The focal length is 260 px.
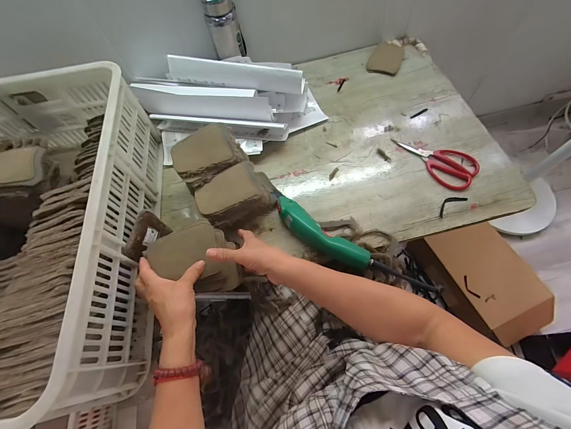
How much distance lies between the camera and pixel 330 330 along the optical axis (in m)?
0.516

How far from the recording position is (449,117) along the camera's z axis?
663 millimetres

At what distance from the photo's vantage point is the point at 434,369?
25.6 cm

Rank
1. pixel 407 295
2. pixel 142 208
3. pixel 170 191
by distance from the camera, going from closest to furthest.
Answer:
pixel 407 295 < pixel 142 208 < pixel 170 191

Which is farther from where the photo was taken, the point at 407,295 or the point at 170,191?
the point at 170,191

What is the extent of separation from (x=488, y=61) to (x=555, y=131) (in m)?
0.443

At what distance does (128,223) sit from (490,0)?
160.4 cm

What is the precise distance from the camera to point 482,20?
1.141 meters

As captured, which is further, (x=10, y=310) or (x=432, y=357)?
(x=10, y=310)

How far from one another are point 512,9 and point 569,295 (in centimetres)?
110.8

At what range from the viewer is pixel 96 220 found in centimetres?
37.8

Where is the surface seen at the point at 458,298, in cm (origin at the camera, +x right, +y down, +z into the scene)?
(59.2, 28.9, 89.5)

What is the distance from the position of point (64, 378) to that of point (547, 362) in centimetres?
118.9

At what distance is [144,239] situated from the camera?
47.2cm

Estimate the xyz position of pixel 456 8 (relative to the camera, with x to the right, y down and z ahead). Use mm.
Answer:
(808, -974, 1234)

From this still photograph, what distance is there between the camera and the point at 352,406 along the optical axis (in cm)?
21.0

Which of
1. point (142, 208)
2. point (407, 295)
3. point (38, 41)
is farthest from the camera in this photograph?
point (38, 41)

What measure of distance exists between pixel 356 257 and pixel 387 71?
579 mm

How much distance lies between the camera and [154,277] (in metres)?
0.391

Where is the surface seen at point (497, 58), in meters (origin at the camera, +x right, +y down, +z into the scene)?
(0.882, -0.650, 1.088)

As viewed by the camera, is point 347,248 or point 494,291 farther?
point 494,291

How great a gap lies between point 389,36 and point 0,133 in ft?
3.560

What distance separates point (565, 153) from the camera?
85.7cm
